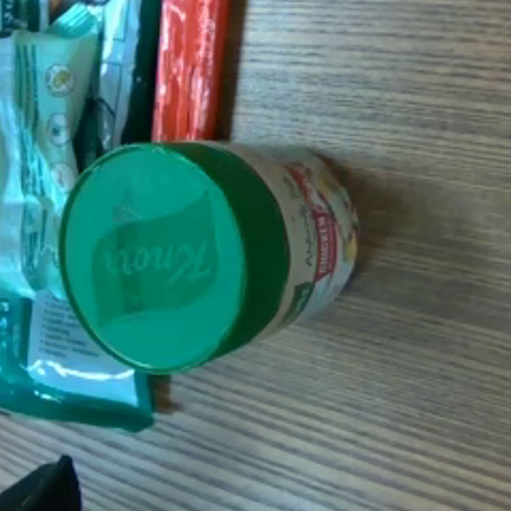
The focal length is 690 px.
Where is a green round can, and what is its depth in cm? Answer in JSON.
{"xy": [211, 226], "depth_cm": 18.3}
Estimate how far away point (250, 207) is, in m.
0.186
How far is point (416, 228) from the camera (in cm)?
24.6
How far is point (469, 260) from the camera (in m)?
0.239
